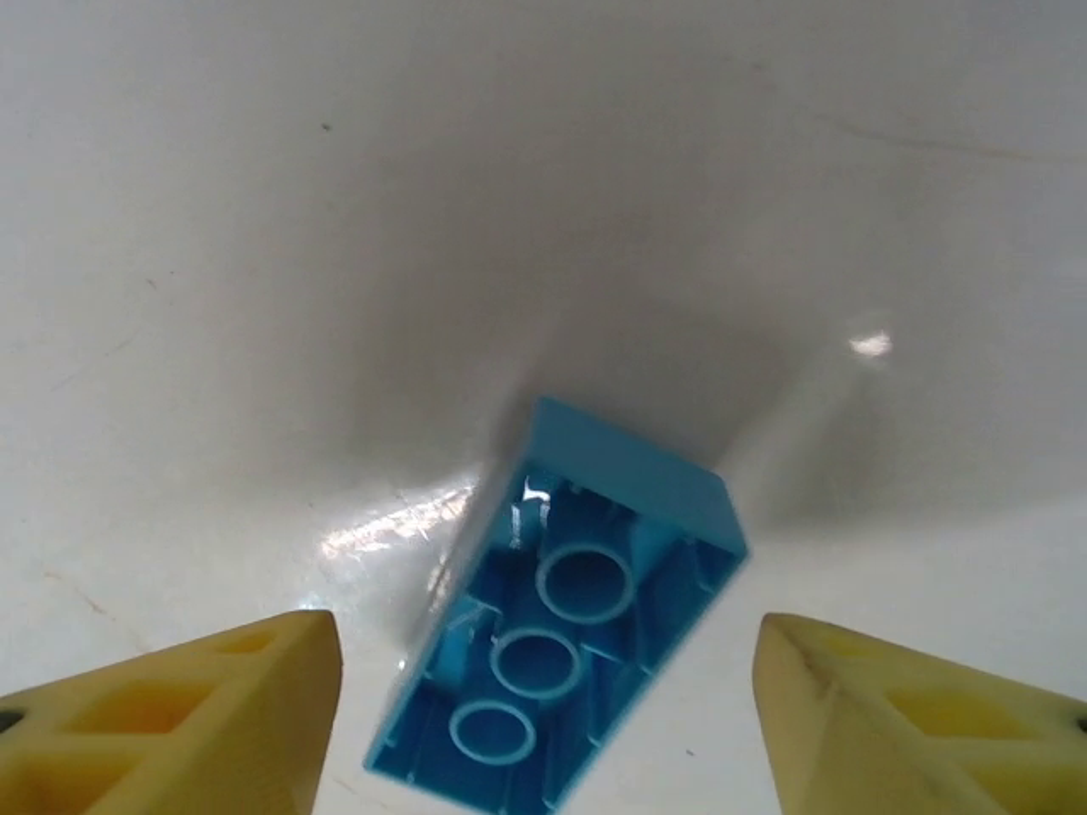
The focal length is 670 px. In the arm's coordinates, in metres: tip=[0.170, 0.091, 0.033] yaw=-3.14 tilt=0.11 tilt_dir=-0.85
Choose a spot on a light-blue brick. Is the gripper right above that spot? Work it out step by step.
Light-blue brick: pixel (586, 612)
Where the gripper would land: (550, 641)
Gap right in the picture ≈ 0.005 m
Gap up in the picture ≈ 0.007 m
Picture right, in the arm's axes = (cos(yaw), sin(yaw)) = (cos(-3.14), sin(-3.14)) = (-1.000, -0.002)
Picture up, in the arm's axes = (-sin(yaw), cos(yaw)) = (0.002, -1.000)
Move = gap right × picture right + gap up × picture up = 0.005 × (-1.000, -0.002) + 0.007 × (0.002, -1.000) = (-0.005, -0.007) m
Goal = tip + move = (0.170, 0.091) + (-0.005, -0.007) = (0.165, 0.084) m
Distance to move = √((-0.005)² + (-0.007)²) = 0.009 m
Lined up (within 0.02 m)? 0.009 < 0.02, so yes
